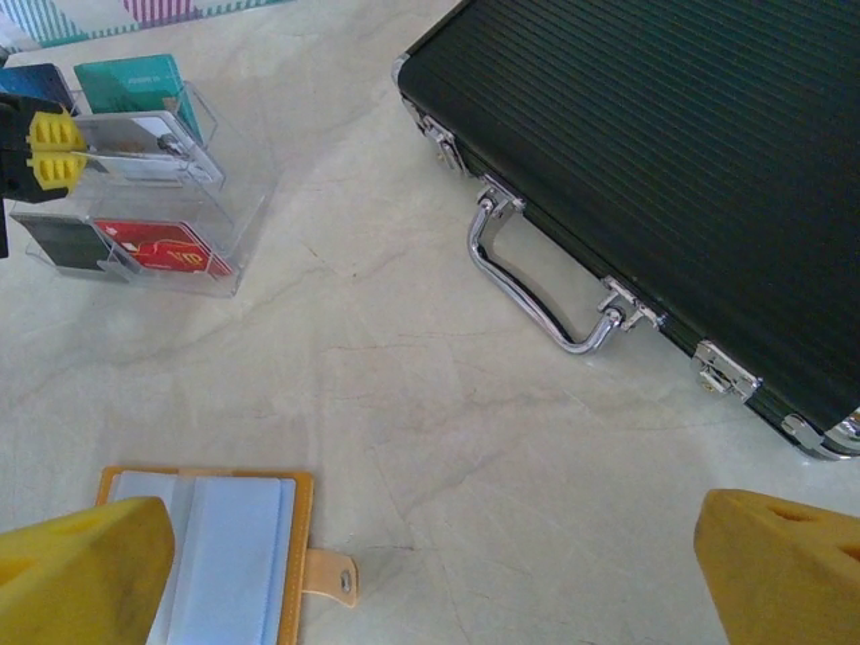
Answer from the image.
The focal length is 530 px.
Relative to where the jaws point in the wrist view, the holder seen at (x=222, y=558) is 0.18 m down.
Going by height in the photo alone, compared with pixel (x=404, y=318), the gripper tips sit lower.
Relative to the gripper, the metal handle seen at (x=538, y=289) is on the right.
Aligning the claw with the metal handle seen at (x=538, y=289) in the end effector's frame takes 0.06 m right and 0.04 m down.
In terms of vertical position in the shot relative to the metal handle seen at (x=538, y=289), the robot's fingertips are further down.
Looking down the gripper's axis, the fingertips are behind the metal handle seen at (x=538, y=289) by 0.21 m.
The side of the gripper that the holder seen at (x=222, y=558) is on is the left.
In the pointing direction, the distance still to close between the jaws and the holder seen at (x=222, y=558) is 0.14 m.
